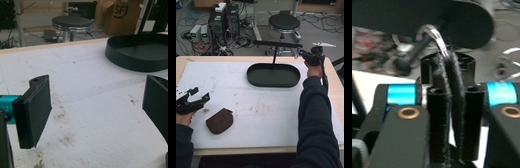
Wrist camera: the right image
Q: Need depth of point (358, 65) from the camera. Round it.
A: The estimated depth of point (358, 65) from the camera is 146 centimeters.
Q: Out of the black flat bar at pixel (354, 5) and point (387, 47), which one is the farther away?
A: In this photo, of the black flat bar at pixel (354, 5) and point (387, 47), the more distant one is point (387, 47).
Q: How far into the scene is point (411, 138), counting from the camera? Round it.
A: Point (411, 138) has a depth from the camera of 6 centimeters.
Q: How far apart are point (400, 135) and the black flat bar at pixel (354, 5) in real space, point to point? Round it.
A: The 3D distance between point (400, 135) and the black flat bar at pixel (354, 5) comes to 11 centimeters.
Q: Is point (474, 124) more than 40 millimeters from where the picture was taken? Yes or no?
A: yes
